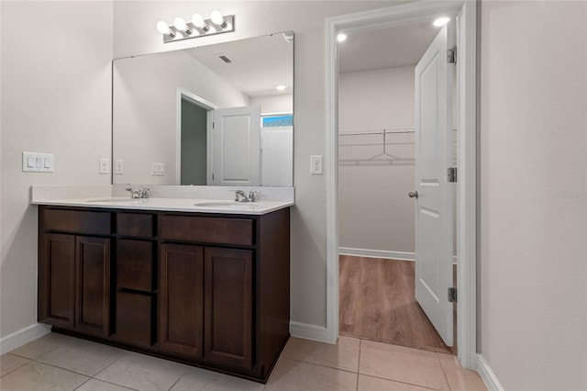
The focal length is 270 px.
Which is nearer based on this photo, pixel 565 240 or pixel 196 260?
pixel 565 240

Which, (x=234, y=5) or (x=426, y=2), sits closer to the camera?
(x=426, y=2)

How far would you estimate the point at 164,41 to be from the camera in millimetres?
2104

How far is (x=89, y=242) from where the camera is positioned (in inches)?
61.8

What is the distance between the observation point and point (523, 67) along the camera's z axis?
3.46ft

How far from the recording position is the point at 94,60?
2057mm

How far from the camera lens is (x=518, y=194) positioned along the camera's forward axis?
1.08 metres

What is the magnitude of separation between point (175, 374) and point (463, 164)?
6.10 ft

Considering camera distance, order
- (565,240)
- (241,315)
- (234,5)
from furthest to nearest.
(234,5) → (241,315) → (565,240)

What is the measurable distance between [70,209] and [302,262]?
4.68 ft

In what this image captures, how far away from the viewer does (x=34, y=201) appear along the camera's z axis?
5.52 feet

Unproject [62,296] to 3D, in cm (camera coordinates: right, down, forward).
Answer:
(-139, 61, 165)

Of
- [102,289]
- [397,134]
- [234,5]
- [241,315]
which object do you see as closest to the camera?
[241,315]

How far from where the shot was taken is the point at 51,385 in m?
1.30

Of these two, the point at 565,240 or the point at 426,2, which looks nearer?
the point at 565,240

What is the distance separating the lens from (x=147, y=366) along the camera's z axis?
1.45 m

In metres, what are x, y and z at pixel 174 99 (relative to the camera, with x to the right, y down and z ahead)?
(-0.91, -0.74, 2.11)

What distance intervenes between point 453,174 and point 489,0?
87cm

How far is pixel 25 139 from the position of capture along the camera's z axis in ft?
5.35

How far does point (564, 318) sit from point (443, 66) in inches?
56.4

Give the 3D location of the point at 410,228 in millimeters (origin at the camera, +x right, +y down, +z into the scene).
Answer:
(1494, 416, 3496)

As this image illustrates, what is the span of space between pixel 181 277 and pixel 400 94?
3.35m

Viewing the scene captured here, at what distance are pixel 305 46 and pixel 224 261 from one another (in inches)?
55.0
